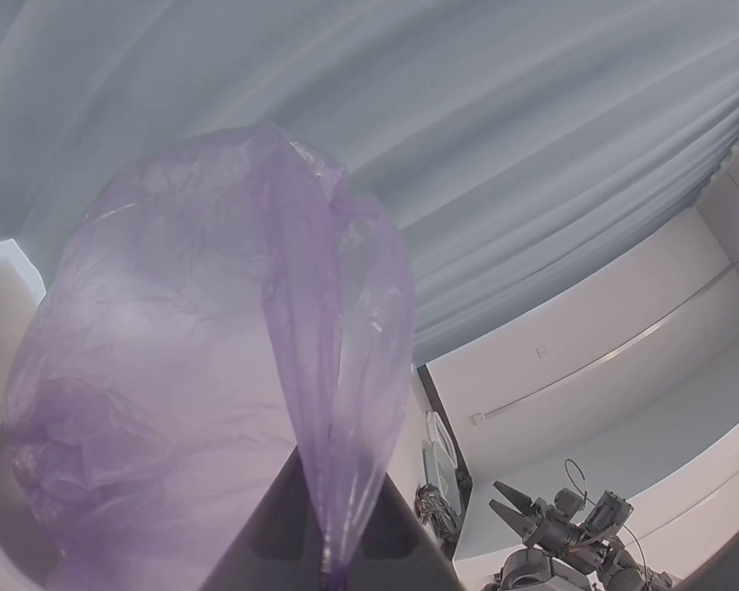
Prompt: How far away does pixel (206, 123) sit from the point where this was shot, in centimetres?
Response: 26.1cm

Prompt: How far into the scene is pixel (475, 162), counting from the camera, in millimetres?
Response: 534mm

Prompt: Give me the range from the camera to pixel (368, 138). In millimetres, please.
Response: 388mm

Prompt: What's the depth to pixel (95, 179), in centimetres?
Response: 28.5cm

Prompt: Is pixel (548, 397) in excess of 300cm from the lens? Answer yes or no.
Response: no

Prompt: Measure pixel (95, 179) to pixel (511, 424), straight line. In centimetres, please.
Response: 243.1cm

